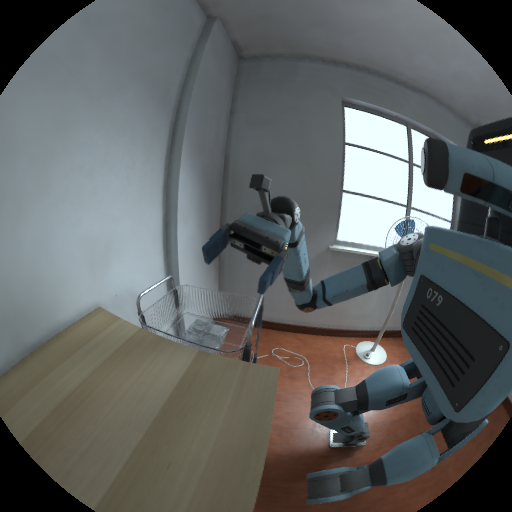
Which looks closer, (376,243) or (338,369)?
(338,369)

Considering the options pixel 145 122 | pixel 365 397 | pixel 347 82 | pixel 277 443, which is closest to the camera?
pixel 365 397

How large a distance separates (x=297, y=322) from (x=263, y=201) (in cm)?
149.1

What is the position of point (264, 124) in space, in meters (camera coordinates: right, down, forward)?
(0.067, -1.034, 1.172)

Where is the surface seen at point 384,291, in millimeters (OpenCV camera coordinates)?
(1153, 319, 1331)

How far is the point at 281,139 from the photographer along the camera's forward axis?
118.6 cm

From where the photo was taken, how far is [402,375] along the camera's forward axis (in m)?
0.389

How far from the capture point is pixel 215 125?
1016 mm

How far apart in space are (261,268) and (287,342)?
2.271 feet

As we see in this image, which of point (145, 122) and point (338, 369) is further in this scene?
point (338, 369)

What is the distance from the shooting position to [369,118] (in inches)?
41.38

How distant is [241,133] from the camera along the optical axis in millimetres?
1222

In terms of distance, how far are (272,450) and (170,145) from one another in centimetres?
167.8

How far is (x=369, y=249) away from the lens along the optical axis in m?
1.348

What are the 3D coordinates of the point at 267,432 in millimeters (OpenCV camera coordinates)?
(21, 318, 217)

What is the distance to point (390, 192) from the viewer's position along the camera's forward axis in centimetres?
120.1

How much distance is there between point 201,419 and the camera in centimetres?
23.0

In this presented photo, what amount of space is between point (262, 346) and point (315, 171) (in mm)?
1449

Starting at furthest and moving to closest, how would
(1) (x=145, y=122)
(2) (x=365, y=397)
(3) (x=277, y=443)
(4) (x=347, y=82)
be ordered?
(4) (x=347, y=82) → (3) (x=277, y=443) → (1) (x=145, y=122) → (2) (x=365, y=397)

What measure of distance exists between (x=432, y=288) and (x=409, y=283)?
4.829 ft

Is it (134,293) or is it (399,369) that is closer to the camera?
(399,369)

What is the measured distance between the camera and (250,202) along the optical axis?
1363mm

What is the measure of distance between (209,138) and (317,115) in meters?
0.858
